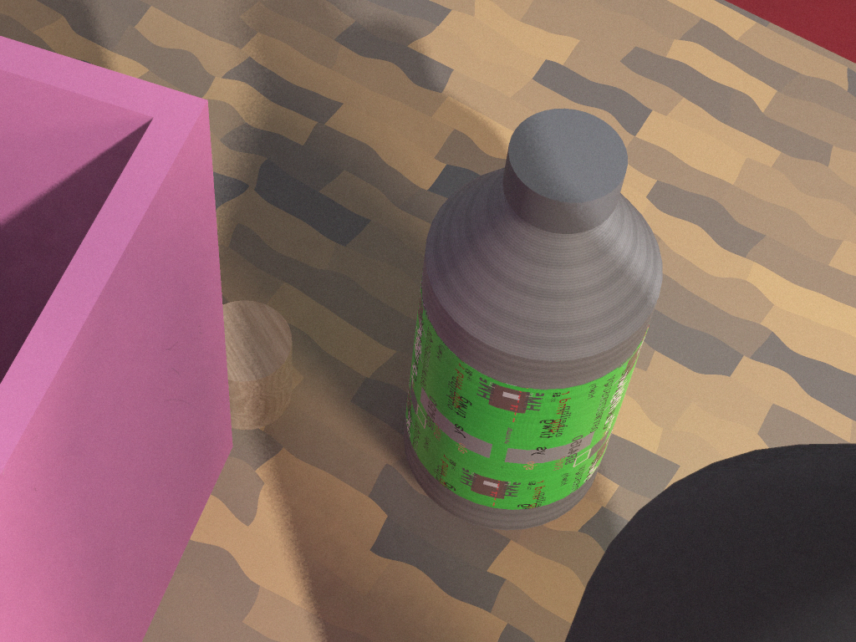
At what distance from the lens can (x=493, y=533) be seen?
1.632ft

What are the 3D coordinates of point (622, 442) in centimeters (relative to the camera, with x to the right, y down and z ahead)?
(6.4, 4.0, 51.9)

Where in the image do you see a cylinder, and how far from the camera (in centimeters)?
[257,364], 48.9 centimeters

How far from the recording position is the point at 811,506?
0.200 meters

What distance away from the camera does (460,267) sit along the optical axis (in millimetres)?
414

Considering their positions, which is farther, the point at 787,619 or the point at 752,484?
the point at 752,484

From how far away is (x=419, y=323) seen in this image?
0.449 meters

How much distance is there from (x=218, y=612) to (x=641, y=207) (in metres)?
0.214

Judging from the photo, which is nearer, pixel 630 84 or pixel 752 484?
pixel 752 484

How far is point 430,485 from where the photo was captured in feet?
1.628

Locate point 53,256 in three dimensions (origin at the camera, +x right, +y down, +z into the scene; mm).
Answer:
(-102, -18, 428)

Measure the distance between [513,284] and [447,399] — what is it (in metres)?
0.056

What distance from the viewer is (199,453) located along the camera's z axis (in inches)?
18.35

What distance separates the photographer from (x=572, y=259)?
0.401 m

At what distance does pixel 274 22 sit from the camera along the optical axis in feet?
1.996

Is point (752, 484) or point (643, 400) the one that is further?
point (643, 400)

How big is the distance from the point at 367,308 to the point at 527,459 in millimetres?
106

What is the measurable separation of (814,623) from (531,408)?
24.4 centimetres
